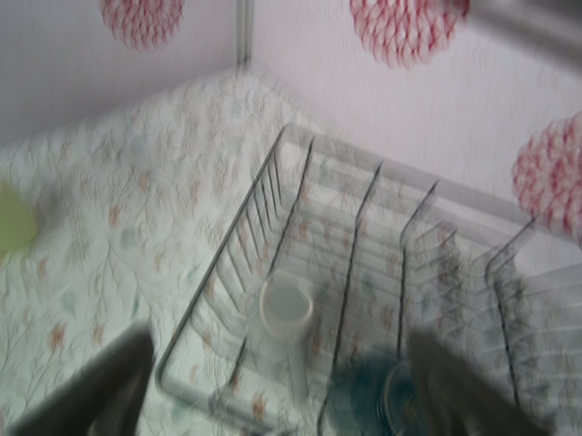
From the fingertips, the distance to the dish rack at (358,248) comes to 38.0cm.
